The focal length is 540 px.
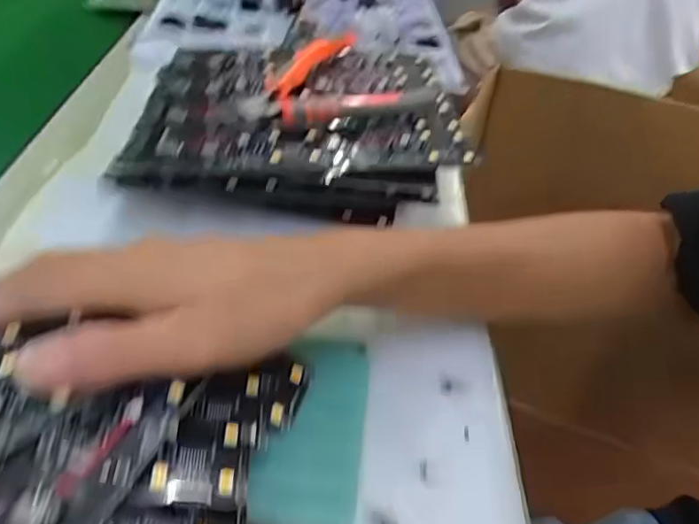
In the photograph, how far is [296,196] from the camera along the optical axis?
35.2 centimetres

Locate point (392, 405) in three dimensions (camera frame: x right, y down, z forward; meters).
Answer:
(0.022, 0.074, 0.275)

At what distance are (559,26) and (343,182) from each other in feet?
2.18

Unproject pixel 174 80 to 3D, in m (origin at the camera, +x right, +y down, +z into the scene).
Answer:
(-0.130, -0.135, 0.401)

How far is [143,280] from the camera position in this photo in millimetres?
228

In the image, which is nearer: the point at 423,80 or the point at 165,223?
the point at 165,223

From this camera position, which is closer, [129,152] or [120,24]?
[129,152]

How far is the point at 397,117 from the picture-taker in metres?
0.38

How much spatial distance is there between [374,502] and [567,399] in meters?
0.43

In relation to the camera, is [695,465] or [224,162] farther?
[695,465]

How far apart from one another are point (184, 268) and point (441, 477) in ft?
0.49

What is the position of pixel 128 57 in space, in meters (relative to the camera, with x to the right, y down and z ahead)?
(-0.220, -0.204, 0.541)

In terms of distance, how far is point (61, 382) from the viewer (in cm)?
19.8

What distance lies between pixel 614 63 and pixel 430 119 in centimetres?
70.6

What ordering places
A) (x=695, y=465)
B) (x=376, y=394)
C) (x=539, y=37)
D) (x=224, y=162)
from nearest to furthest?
1. (x=376, y=394)
2. (x=224, y=162)
3. (x=695, y=465)
4. (x=539, y=37)

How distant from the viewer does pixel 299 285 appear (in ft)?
0.77

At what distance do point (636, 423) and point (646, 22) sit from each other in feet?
2.23

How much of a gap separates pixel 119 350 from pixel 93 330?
12 millimetres

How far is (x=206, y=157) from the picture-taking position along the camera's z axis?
33.7 cm

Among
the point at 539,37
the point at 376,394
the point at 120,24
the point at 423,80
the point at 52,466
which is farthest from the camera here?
the point at 539,37

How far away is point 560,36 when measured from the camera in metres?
0.84

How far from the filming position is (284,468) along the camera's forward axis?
0.24 meters

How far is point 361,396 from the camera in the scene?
0.28 m
